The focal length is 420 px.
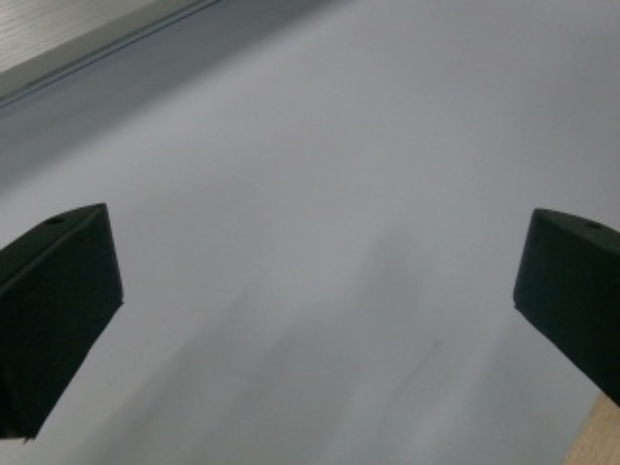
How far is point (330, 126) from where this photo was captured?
7.34 inches

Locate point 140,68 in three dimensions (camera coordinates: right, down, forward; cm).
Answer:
(-8.1, -7.8, 19.6)

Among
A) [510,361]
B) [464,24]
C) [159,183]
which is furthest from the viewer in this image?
[464,24]

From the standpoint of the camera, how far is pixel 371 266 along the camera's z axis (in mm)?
150

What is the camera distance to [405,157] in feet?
0.59

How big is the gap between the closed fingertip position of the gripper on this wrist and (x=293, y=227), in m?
0.05

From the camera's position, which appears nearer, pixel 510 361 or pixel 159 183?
pixel 510 361

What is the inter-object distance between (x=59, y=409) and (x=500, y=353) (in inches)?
5.30

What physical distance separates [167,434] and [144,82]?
0.500ft

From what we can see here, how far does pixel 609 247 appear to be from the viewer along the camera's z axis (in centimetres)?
7.4

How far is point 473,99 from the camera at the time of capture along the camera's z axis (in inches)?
8.07

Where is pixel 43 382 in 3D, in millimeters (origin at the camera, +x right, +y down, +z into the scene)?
(-44, 25, 67)

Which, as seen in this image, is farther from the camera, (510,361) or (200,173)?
(200,173)

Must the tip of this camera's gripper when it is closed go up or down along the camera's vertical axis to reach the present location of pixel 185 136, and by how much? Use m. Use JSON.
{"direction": "up", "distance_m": 0.043}

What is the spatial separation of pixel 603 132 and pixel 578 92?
28mm

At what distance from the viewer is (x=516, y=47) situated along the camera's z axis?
23.2 centimetres

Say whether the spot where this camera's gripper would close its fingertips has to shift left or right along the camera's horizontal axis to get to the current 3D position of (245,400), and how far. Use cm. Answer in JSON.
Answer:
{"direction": "left", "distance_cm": 2.3}

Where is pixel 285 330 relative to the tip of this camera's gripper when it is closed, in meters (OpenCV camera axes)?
(-0.012, 0.029, 0.023)

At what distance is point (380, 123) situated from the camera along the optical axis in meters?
0.19

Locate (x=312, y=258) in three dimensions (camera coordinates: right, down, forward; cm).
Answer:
(0.1, 0.9, 15.0)

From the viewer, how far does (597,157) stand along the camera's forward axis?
0.626 ft

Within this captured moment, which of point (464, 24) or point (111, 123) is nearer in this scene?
point (111, 123)

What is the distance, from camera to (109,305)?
3.45 inches

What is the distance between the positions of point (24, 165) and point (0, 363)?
13.1 centimetres

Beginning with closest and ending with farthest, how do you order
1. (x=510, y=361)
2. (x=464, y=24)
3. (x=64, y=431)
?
(x=64, y=431) → (x=510, y=361) → (x=464, y=24)

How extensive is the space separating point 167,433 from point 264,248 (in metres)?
0.07

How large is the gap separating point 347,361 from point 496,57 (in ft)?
0.61
